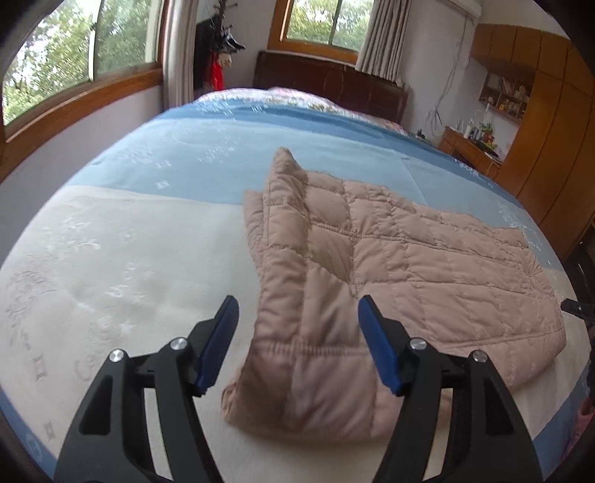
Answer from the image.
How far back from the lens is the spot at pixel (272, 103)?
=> 682 millimetres
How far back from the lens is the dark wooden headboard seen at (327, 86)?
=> 2188 millimetres
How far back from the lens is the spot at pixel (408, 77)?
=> 2045 millimetres
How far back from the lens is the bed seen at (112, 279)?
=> 171 millimetres
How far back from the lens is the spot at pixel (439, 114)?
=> 2314 millimetres
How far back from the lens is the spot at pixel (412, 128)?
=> 2523 millimetres
